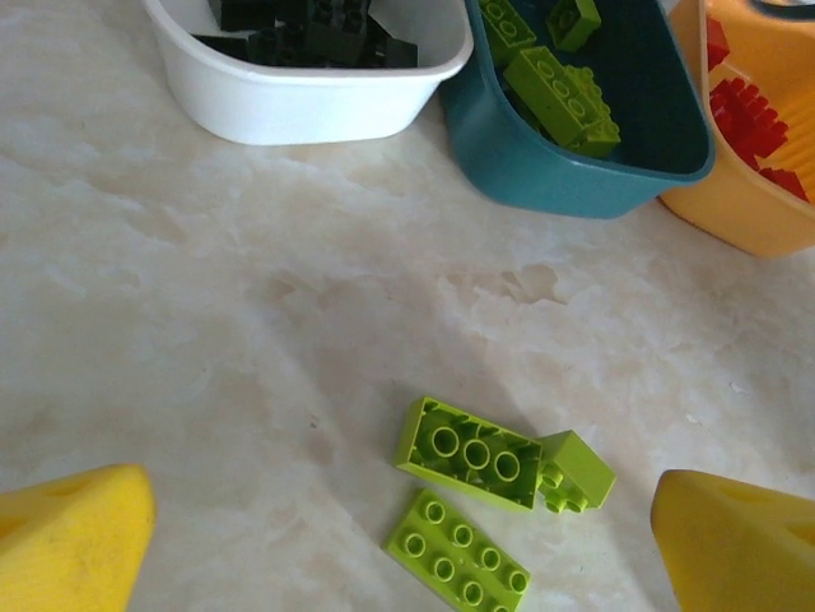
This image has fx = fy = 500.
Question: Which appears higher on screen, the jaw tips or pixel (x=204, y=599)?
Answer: the jaw tips

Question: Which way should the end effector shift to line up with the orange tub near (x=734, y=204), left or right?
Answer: right

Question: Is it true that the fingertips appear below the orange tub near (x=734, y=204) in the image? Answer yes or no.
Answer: yes

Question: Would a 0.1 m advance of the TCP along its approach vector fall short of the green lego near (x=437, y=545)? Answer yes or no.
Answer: no

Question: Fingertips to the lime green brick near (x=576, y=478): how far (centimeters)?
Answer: 15.9 cm

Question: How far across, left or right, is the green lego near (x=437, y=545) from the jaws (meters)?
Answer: right: 0.015 m

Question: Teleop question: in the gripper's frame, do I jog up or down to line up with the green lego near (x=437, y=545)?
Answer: down

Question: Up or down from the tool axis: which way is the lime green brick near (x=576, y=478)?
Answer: down

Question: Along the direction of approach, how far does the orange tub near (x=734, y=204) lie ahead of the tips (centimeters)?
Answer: 26.5 cm

